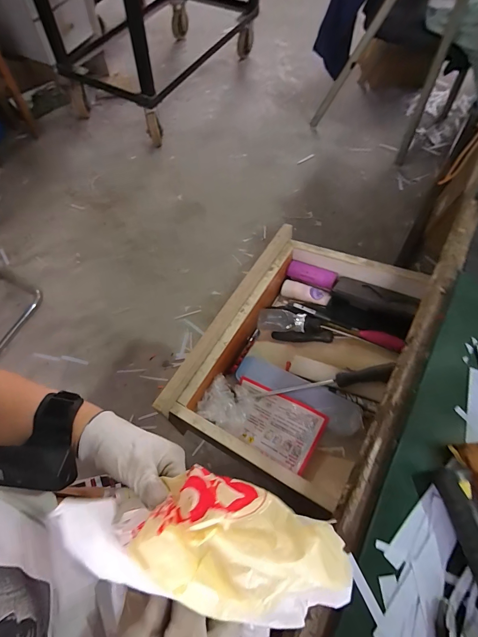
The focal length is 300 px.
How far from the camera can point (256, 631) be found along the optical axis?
206mm

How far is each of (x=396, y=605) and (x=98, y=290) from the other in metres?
1.303

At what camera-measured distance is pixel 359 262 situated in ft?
1.891

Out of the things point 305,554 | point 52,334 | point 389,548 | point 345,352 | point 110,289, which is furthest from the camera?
point 110,289

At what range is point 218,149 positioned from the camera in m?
1.877

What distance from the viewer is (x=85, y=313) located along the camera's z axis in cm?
118.2

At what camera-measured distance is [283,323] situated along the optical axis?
557 mm

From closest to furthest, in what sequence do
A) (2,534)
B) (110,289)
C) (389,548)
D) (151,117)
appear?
(2,534) → (389,548) → (110,289) → (151,117)

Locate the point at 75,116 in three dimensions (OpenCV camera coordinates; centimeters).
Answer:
(-103.6, -123.8, 192.5)

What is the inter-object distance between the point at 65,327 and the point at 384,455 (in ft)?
3.876

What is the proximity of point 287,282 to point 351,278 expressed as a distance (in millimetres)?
114

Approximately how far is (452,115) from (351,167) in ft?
2.927

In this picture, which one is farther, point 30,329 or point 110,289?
point 110,289

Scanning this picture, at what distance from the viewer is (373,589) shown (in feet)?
0.729

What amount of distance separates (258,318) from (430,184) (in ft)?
5.591

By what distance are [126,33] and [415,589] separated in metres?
2.918

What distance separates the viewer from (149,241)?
1.449m

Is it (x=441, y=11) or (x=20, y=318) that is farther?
(x=441, y=11)

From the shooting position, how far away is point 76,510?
0.522 ft

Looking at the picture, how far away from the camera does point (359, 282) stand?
0.586 meters

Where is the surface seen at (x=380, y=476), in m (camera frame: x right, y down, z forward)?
(0.125, 0.144, 0.270)

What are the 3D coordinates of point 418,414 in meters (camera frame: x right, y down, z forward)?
(0.168, 0.094, 0.298)
